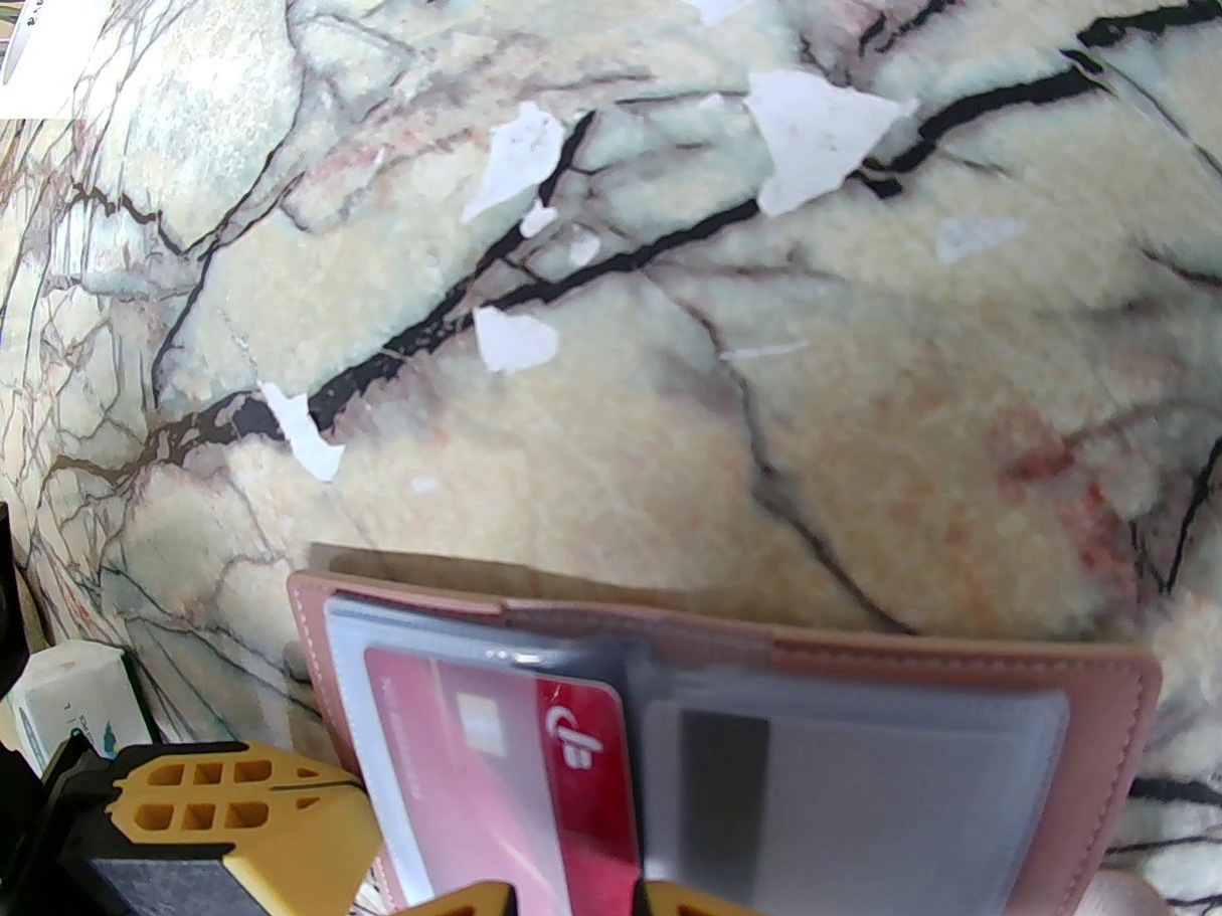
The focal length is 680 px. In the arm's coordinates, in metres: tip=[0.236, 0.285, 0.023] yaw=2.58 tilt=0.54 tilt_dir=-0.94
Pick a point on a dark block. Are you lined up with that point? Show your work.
Dark block: at (722, 795)
Going straight down, the gripper lands at: (627, 817)
Offset right in the picture ≈ 0.014 m
Offset up in the picture ≈ 0.009 m
Picture right, in the arm's axes = (cos(yaw), sin(yaw)) = (cos(2.58), sin(2.58)) = (-0.846, 0.533)
Picture up, in the arm's axes = (-sin(yaw), cos(yaw)) = (-0.533, -0.846)
Move = offset right · picture right + offset up · picture up = 0.014 · (-0.846, 0.533) + 0.009 · (-0.533, -0.846) = (-0.017, 0.000) m
Target = tip + move = (0.236, 0.285) + (-0.017, 0.000) = (0.219, 0.285) m
Distance to move = √((-0.017)² + 0.000²) = 0.017 m
Lined up (within 0.02 m)? 0.017 < 0.02, so yes
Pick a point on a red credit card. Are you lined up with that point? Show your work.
Red credit card: at (564, 804)
Going straight down, the gripper lands at: (627, 817)
Offset right in the picture ≈ -0.012 m
Offset up in the picture ≈ -0.002 m
Picture right, in the arm's axes = (cos(yaw), sin(yaw)) = (cos(2.58), sin(2.58)) = (-0.846, 0.533)
Picture up, in the arm's axes = (-sin(yaw), cos(yaw)) = (-0.533, -0.846)
Move = offset right · picture right + offset up · picture up = -0.012 · (-0.846, 0.533) + (-0.002) · (-0.533, -0.846) = (0.011, -0.005) m
Target = tip + move = (0.236, 0.285) + (0.011, -0.005) = (0.247, 0.280) m
Distance to move = √(0.011² + (-0.005)²) = 0.012 m
Lined up (within 0.02 m)? 0.012 < 0.02, so yes
